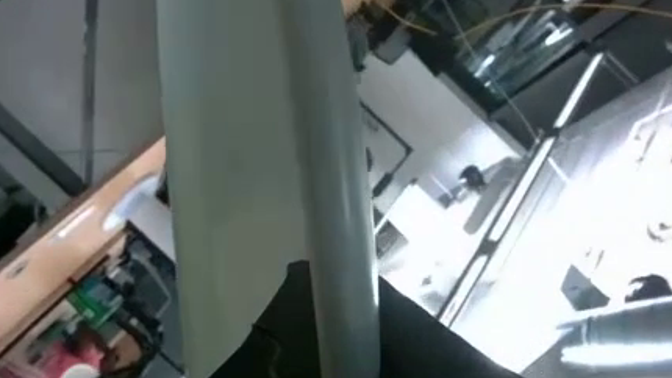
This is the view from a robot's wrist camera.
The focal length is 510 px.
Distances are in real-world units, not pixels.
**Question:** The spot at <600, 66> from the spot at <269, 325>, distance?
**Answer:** 16.2 feet.

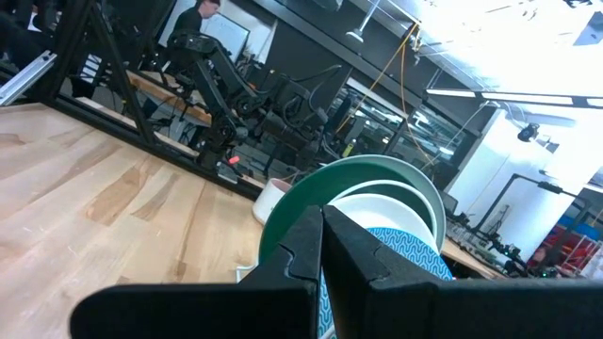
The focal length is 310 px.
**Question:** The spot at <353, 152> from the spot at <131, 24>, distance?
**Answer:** 10.5 feet.

